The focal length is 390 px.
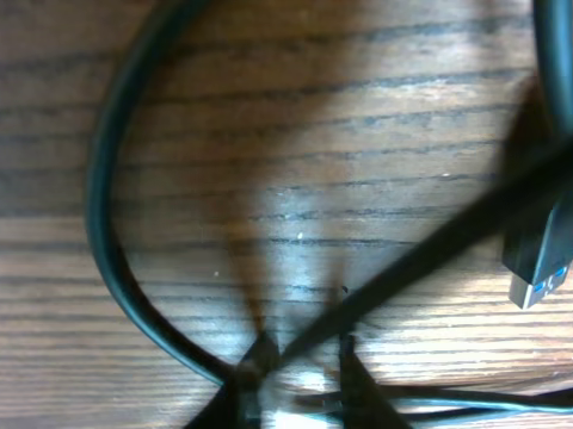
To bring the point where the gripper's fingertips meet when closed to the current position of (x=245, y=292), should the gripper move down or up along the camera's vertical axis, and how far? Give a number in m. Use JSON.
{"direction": "up", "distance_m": 0.017}

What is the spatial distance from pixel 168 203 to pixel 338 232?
3.2cm

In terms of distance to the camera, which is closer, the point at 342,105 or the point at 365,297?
the point at 342,105

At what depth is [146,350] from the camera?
0.097 m

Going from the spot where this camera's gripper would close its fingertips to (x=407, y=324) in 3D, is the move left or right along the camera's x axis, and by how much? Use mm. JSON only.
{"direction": "right", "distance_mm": 27}

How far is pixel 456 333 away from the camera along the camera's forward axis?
0.100 m

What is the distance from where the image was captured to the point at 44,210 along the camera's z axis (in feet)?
0.225

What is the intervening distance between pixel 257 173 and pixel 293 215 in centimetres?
1.1

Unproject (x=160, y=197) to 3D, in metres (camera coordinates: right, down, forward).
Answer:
(-0.022, -0.003, 0.068)

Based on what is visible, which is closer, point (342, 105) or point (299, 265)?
point (342, 105)

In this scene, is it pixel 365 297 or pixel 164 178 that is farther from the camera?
pixel 365 297

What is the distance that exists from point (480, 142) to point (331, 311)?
4.9cm

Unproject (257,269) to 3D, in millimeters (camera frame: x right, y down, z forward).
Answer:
(-6, 11, 81)

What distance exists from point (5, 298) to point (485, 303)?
0.107 m

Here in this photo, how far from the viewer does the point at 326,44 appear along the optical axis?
0.174 ft

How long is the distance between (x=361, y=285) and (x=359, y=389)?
2.4 centimetres

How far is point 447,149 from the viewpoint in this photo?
64 mm

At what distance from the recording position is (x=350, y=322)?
0.094 meters

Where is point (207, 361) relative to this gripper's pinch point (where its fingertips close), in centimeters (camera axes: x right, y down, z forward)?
(-2.4, 0.4, 0.6)

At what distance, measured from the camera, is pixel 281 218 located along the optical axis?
72mm

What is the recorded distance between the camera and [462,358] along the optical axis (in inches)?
4.24

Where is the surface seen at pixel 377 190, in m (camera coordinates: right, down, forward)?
(0.016, -0.004, 0.069)

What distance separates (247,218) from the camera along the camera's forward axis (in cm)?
7.2

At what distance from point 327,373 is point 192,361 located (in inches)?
1.48

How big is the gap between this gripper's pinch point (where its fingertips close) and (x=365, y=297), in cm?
2.2
